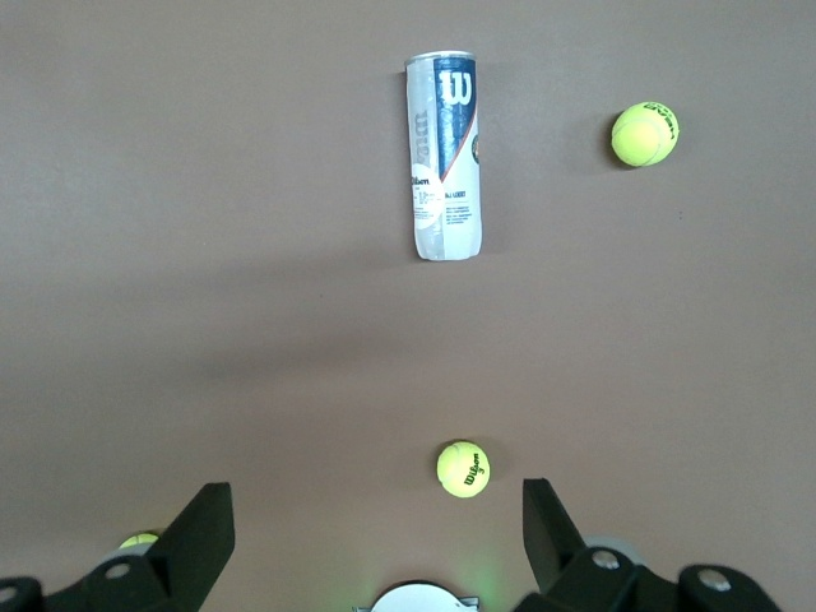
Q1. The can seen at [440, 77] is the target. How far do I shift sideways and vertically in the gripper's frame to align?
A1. Right by 1.7 inches, then up by 9.8 inches.

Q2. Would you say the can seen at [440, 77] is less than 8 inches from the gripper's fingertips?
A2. No.

